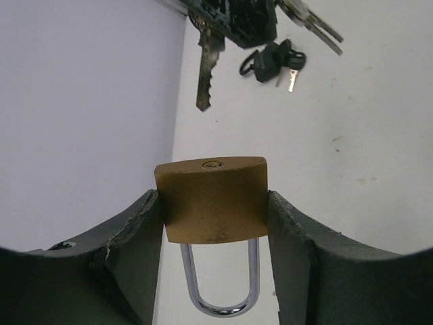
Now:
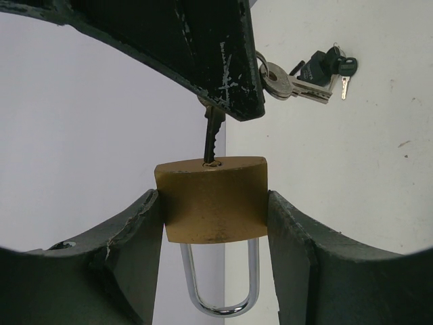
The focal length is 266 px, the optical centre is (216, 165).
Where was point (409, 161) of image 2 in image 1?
[340, 155]
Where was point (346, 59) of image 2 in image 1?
[296, 53]
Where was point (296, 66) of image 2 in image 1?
[250, 55]
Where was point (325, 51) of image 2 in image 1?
[278, 43]
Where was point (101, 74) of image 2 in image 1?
[39, 32]
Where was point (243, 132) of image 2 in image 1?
[193, 116]
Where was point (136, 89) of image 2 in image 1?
[81, 55]
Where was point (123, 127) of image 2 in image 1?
[62, 96]
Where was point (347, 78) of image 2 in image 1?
[295, 72]
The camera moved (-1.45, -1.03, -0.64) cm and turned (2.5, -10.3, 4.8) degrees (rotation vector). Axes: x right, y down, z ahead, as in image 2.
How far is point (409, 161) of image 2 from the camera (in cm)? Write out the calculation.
In image 1: (340, 155)
Lens distortion: small
Corrected for the turn = (340, 155) rotated by (-2.5, 10.3, -4.8) degrees = (403, 153)
Parallax in y = 153 - 161 = -8 px, too small to triangulate
Depth: about 32.5 cm
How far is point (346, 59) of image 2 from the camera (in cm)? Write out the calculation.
In image 1: (296, 53)
Lens distortion: small
Corrected for the turn = (296, 53) rotated by (-2.5, 10.3, -4.8) degrees = (340, 50)
Parallax in y = 50 - 59 = -9 px, too small to triangulate
Depth: about 41.2 cm
